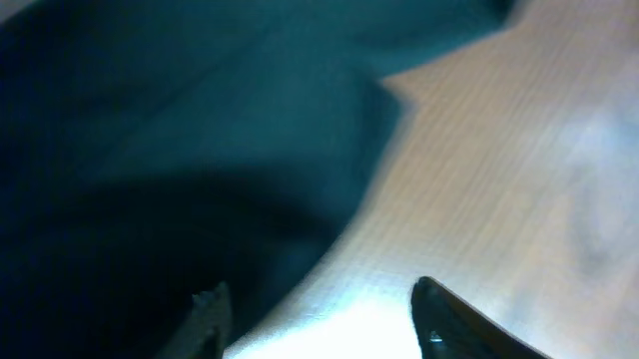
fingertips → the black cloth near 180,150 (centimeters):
8.0
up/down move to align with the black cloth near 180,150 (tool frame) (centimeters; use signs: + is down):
-2.6
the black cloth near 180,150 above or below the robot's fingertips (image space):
above
